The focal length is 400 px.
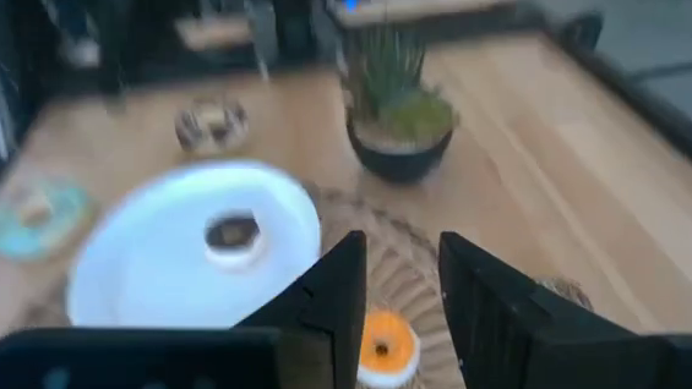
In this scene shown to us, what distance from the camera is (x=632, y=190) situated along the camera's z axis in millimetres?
368

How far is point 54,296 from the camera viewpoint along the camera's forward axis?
0.336 metres

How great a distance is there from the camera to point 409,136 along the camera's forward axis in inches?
13.84

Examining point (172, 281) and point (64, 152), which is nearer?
point (172, 281)

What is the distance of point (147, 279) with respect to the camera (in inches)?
12.92

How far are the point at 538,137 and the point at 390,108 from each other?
0.186 metres

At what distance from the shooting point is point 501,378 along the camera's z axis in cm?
6.9

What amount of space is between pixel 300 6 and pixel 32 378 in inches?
21.99

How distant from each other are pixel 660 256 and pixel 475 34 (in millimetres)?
417

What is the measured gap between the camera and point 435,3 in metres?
0.673

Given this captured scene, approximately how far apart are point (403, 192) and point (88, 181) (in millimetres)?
339

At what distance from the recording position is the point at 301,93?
1.736 ft

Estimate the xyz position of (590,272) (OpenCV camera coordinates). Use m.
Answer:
(0.199, 0.063, 0.313)

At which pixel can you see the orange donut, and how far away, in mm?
[383, 343], 261 mm

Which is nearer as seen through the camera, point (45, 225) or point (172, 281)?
point (172, 281)

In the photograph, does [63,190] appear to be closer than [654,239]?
No

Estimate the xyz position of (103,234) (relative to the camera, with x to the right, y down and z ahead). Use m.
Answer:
(-0.204, 0.033, 0.344)

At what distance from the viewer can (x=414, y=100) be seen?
360 millimetres

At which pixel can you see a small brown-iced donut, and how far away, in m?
[230,233], 0.333 m
